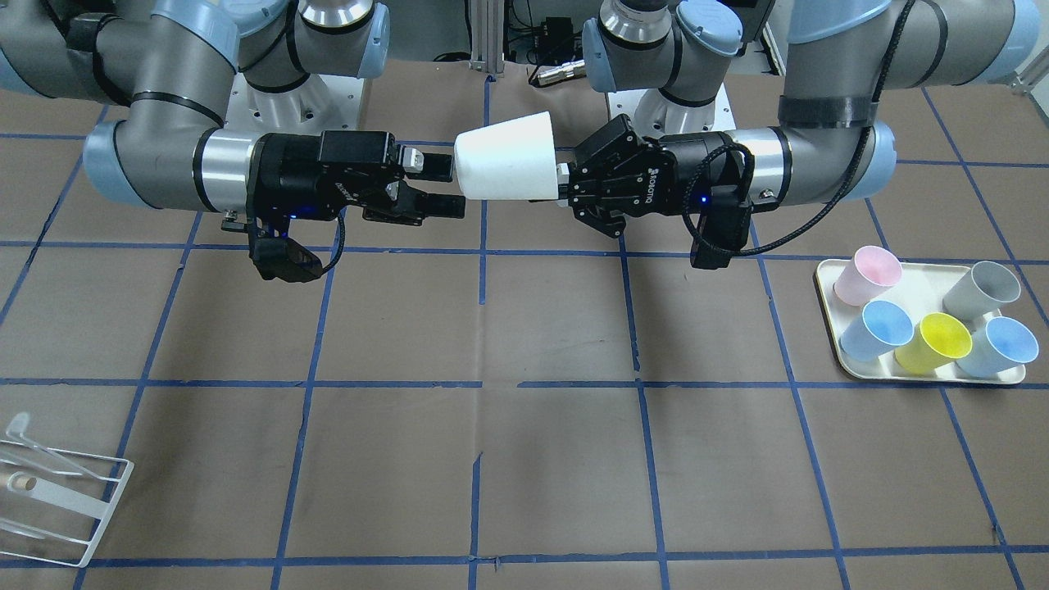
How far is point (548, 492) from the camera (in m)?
0.777
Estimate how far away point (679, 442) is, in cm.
82.5
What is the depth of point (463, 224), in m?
0.994
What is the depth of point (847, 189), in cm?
52.3
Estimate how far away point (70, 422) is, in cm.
79.5
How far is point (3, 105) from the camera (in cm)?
108.5
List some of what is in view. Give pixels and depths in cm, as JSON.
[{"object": "grey plastic cup", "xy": [979, 292], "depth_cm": 89.2}, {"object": "white wire cup rack", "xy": [112, 490], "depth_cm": 74.6}, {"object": "yellow plastic cup", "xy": [940, 338], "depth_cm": 87.3}, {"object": "pink plastic cup", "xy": [872, 270], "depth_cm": 93.5}, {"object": "aluminium frame post", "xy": [486, 16], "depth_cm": 109.2}, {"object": "cream plastic tray", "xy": [837, 313], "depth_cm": 93.8}]
